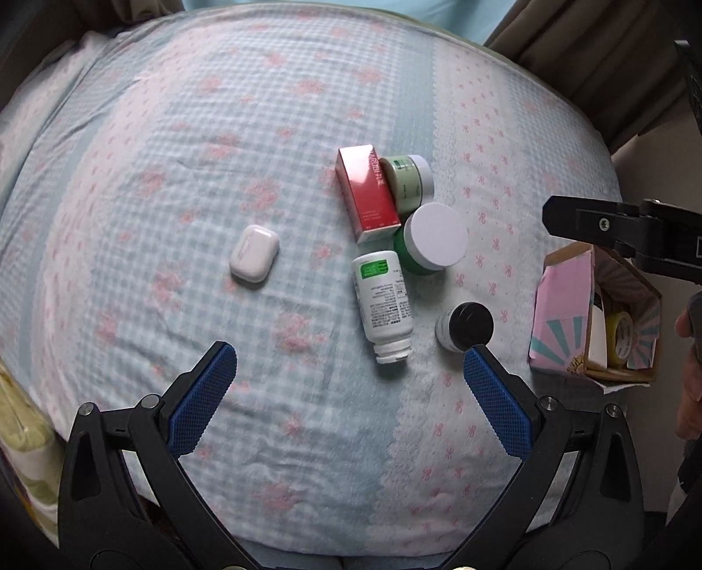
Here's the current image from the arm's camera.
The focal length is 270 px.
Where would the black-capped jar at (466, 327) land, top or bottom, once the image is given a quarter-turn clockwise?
bottom
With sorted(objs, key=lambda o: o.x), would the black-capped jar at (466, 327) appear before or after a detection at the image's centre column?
after
